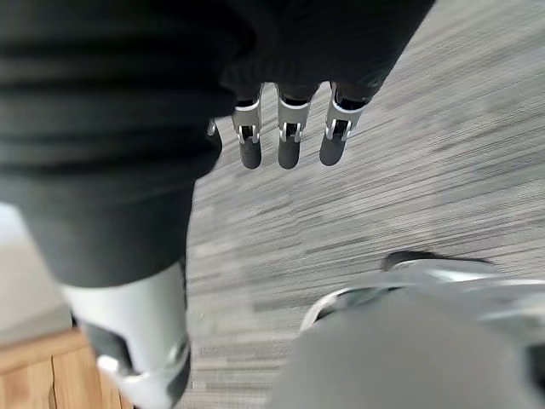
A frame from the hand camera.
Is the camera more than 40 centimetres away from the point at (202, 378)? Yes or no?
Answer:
yes
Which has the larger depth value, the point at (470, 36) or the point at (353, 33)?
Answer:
point at (470, 36)
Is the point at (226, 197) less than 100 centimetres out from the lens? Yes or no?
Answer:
yes
